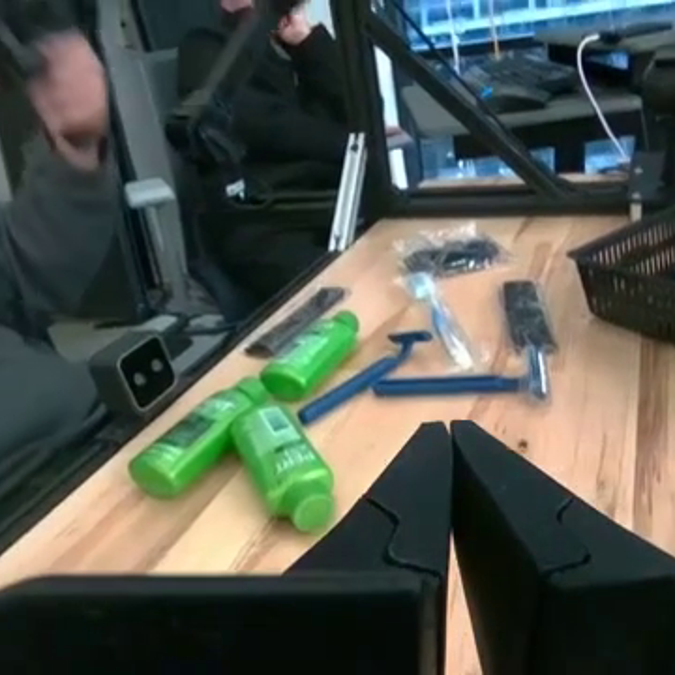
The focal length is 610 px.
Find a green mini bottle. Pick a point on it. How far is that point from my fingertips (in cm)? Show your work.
Where the fingertips would meet: pixel (456, 442), depth: about 10.9 cm
Green mini bottle: pixel (184, 452), depth: about 34.5 cm
Ahead = object depth - fingertip depth = 34.5 - 10.9 = 23.6 cm
Right of the fingertips: about -13.1 cm
Down from the fingertips: about 4.6 cm
Distance = sqrt(ahead^2 + right^2 + down^2) = sqrt(23.6^2 + (-13.1)^2 + 4.6^2) = 27.4 cm
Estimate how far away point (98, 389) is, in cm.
40.6
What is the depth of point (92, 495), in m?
0.355
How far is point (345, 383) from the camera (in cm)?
41.8
